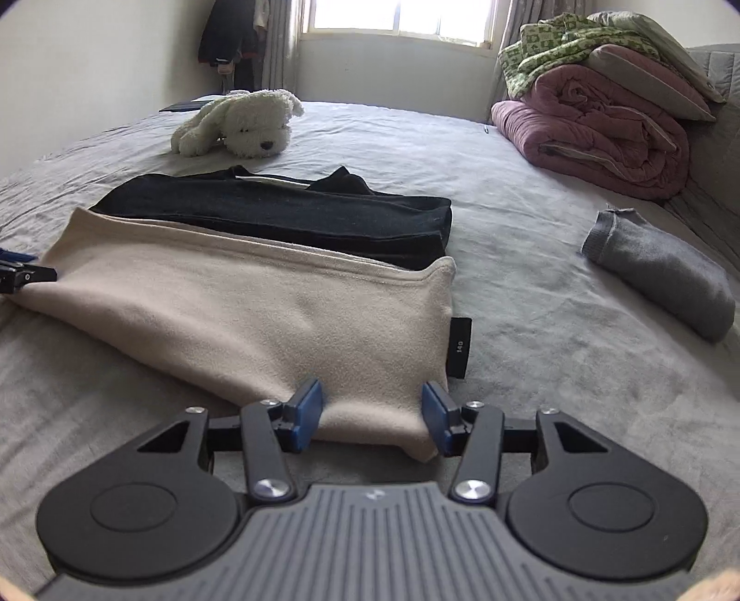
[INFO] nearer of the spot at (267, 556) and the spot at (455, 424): spot at (267, 556)
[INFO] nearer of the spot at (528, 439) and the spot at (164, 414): spot at (528, 439)
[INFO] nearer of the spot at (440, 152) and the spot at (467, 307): spot at (467, 307)
